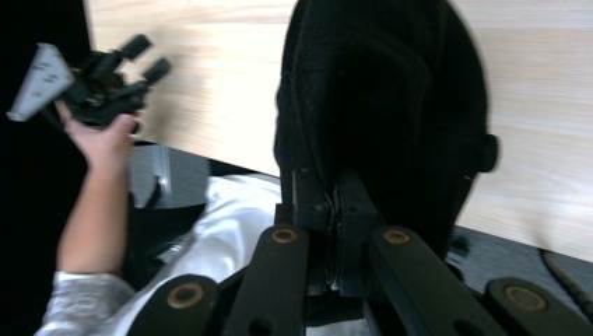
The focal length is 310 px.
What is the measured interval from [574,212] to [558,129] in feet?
0.249

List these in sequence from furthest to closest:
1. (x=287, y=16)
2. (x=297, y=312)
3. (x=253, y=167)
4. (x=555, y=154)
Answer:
(x=253, y=167) > (x=287, y=16) > (x=555, y=154) > (x=297, y=312)

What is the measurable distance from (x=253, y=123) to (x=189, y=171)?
1.073 metres

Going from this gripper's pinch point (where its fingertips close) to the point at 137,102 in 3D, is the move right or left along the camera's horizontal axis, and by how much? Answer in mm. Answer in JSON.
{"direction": "left", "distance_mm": 213}

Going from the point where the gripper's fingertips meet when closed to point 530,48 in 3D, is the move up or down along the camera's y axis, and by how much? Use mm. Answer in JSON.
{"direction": "up", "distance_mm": 106}

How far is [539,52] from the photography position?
249 mm

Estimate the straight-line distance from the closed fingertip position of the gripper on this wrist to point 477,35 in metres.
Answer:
0.248

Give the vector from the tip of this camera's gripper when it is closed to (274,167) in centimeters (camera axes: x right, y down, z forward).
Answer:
(-3.8, -0.7, 30.2)

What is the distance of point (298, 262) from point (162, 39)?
486 millimetres

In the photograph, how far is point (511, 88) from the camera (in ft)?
0.869

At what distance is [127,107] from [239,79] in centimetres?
14.7

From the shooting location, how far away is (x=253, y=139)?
420mm

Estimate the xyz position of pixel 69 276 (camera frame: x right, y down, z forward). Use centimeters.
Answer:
(-35.2, 16.9, 46.8)

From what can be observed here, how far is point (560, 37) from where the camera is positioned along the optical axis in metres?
0.241

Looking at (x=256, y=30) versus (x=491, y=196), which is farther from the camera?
(x=256, y=30)

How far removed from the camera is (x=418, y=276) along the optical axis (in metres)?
0.060

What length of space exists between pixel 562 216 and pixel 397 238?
0.294 meters

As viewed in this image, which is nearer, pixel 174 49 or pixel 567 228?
pixel 567 228

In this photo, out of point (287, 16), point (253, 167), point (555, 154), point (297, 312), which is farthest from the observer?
point (253, 167)

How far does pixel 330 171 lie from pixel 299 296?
0.153ft

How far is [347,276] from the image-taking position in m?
0.083

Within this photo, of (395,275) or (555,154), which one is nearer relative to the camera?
(395,275)

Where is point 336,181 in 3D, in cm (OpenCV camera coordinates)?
(1.3, 0.4, 9.6)

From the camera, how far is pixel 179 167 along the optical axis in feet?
4.636

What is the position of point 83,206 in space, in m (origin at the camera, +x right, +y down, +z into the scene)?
(-0.324, 0.059, 0.459)

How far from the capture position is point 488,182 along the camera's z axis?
29.3 cm

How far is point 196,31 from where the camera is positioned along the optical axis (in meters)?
0.418
